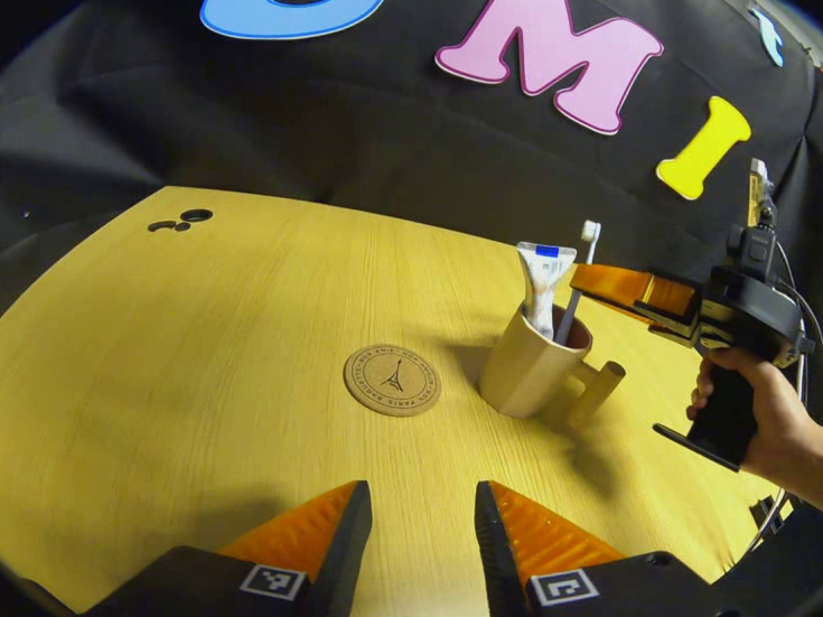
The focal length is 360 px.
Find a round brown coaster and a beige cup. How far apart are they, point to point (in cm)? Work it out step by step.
Round brown coaster: at (390, 379), depth: about 31.9 cm
Beige cup: at (524, 374), depth: about 30.0 cm
Gap across the image: about 11.8 cm
Depth gap = 31.9 - 30.0 = 1.9 cm
Straight-line distance = sqrt(gap across the image^2 + depth gap^2) = sqrt(11.8^2 + 1.9^2) = 12.0 cm
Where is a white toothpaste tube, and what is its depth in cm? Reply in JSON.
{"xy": [544, 281], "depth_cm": 27.0}
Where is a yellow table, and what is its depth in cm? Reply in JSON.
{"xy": [164, 365], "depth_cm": 24.2}
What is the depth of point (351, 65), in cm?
37.0
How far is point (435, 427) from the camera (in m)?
0.292
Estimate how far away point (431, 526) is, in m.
0.215
